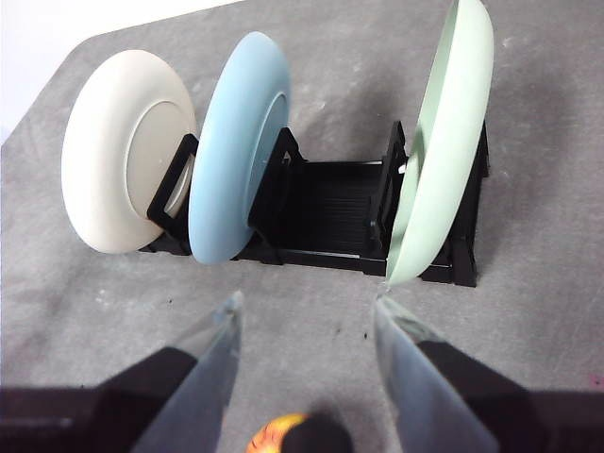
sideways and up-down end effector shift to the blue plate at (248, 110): 4.1 cm to the left / 4.1 cm up
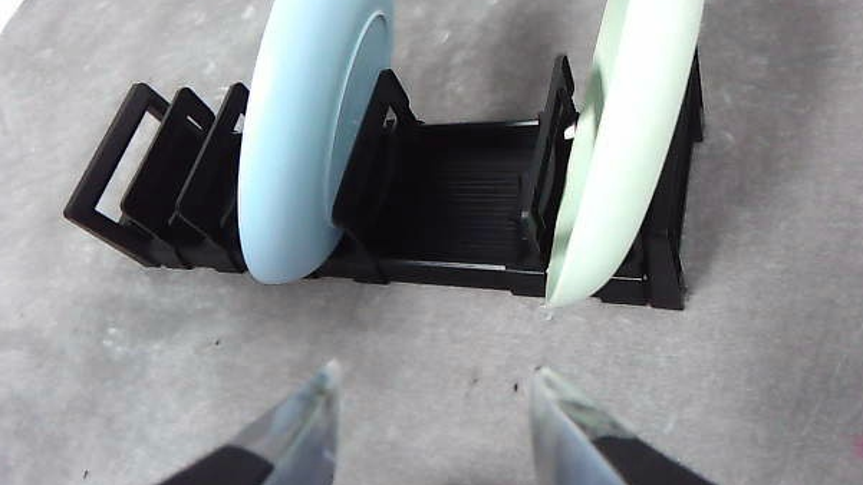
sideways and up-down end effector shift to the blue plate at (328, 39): 4.6 cm to the left / 6.0 cm up
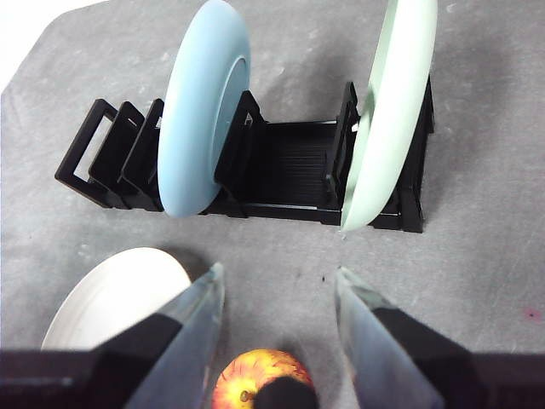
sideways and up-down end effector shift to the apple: 1.4 cm to the left / 13.2 cm down
